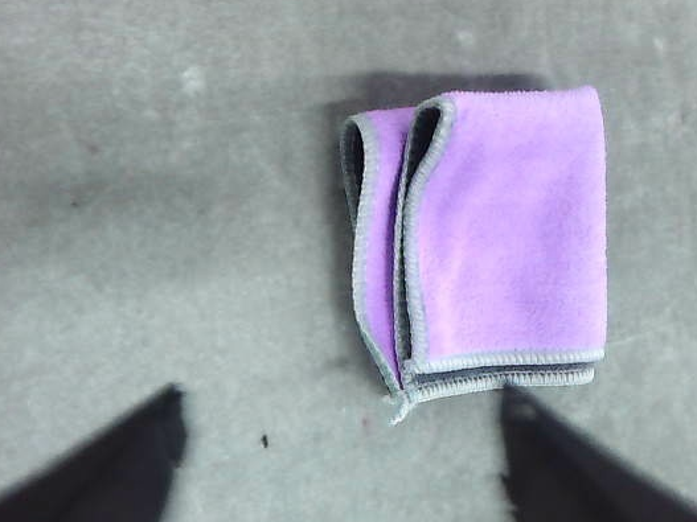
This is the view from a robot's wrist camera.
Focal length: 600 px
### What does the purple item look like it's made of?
It looks like a soft, fuzzy fabric, perhaps microfibre.

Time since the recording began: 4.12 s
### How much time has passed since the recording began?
4.12 s

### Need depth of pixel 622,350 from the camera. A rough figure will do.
32 cm

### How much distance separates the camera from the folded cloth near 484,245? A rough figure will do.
26 cm

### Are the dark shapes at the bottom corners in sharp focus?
No, they look blurry.

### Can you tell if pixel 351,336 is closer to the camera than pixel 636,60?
yes

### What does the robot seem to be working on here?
Folding or picking up a cloth

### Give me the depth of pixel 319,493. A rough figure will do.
24 cm

